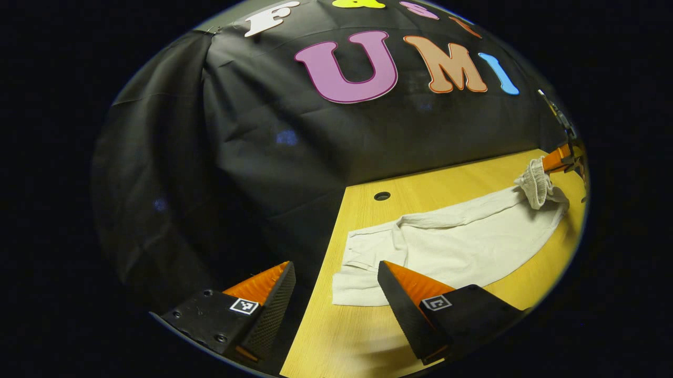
**Is the point at <332, 218> less than 50 inches out from the lens?**
Yep.

**Compute the depth of the point at <379, 287> in camera coordinates. Tell me briefly.**
The depth is 8.0 inches.

**From the camera, how far is the point at <226, 233>? Tell me briefly.**
Close to 18.9 inches.

**What's the distance to the point at <314, 219> from the camera position? Tell me briefly.**
Depth: 27.2 inches.

**how far away is the point at <423, 293> from the point at <405, 249>
Tell me briefly.**
Close to 8.0 inches.

